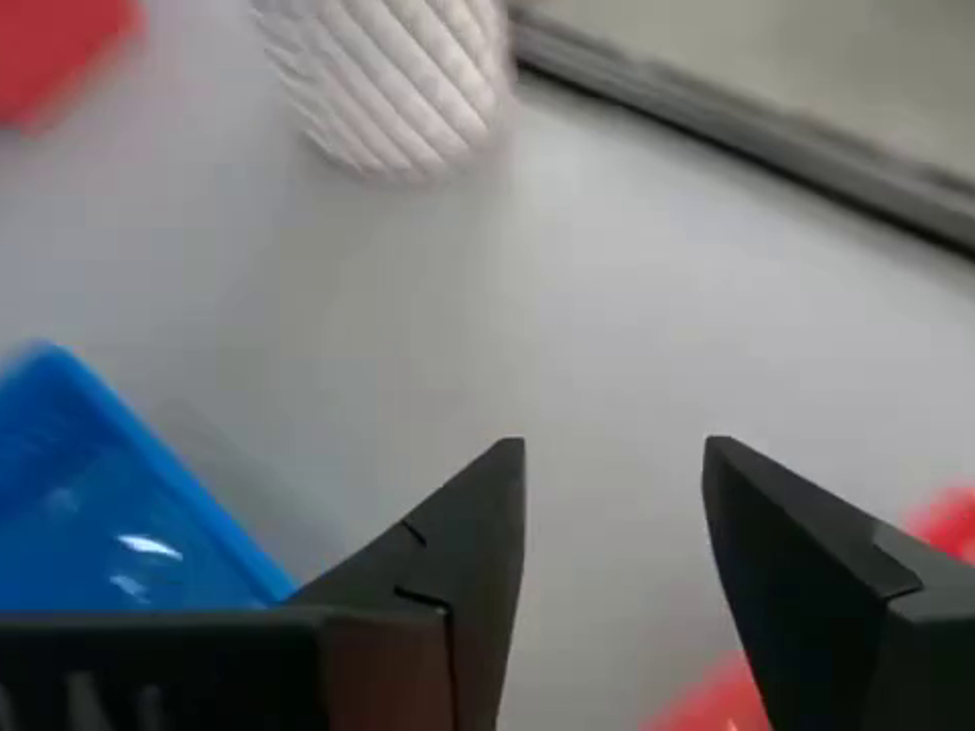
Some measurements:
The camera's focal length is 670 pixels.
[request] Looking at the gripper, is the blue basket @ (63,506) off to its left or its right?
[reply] left
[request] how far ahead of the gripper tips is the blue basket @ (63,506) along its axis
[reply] ~13.1 cm
